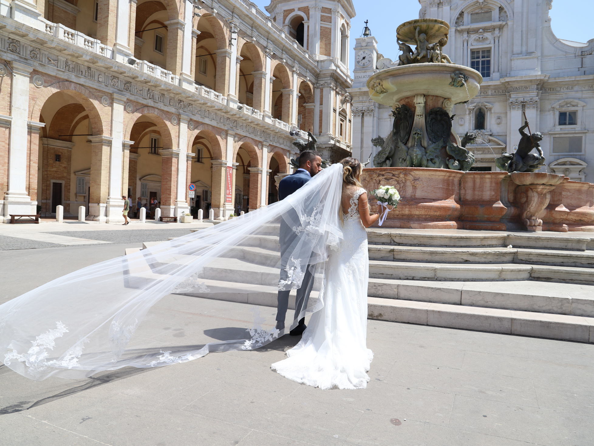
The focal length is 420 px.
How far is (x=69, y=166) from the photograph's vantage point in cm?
2744

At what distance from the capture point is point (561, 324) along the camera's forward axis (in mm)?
4525

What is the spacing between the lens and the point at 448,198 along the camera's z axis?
866 centimetres

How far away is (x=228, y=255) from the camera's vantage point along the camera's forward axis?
4.03 metres

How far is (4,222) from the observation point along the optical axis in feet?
57.4

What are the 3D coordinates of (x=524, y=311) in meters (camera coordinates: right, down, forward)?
(2.64, 1.03, 4.95)

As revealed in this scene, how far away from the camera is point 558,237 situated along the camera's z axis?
261 inches

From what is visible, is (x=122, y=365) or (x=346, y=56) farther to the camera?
(x=346, y=56)

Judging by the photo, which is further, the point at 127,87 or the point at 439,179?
the point at 127,87

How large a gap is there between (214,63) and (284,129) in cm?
878

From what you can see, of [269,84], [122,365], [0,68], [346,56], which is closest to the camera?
[122,365]

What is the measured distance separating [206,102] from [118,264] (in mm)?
26686

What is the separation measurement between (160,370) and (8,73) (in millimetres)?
19520

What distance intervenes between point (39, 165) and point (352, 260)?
27452mm

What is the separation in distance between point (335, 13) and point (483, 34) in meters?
17.5

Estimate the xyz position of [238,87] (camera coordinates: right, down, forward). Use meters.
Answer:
(-5.17, -11.98, 37.12)

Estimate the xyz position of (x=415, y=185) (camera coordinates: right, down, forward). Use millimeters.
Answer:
(2331, -744, 8365)

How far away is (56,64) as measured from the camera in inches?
765

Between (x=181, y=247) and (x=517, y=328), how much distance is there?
3692 millimetres

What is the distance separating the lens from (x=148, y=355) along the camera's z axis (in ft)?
11.7

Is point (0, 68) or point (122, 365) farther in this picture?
point (0, 68)

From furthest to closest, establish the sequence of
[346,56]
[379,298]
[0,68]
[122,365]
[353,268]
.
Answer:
1. [346,56]
2. [0,68]
3. [379,298]
4. [353,268]
5. [122,365]

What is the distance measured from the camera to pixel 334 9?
149 ft
